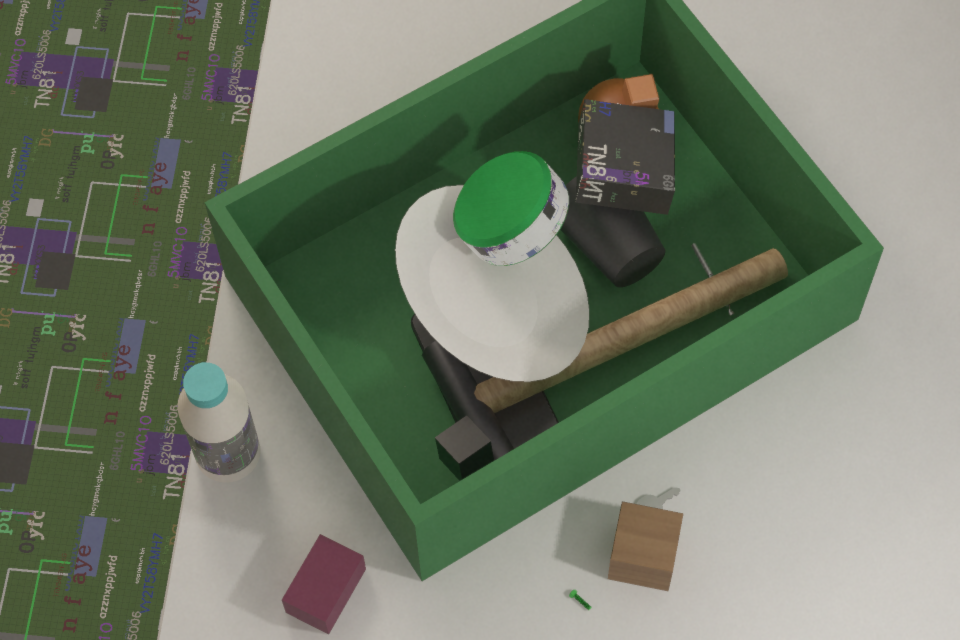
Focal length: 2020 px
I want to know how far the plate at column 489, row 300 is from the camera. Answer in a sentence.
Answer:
It's about 1.52 meters away.
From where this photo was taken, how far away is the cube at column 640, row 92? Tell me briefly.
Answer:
1.57 meters from the camera.
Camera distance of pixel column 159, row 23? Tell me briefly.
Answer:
Looks like 2.75 meters.
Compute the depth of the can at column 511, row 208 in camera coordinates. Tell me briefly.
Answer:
About 1.49 meters from the camera.
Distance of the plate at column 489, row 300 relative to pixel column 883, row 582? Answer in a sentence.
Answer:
My estimate is 0.36 meters.
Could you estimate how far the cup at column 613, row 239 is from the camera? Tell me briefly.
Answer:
About 1.54 meters.
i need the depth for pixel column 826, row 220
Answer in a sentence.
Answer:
It's about 1.51 meters away.
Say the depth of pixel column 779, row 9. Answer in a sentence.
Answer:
The depth is 1.71 meters.
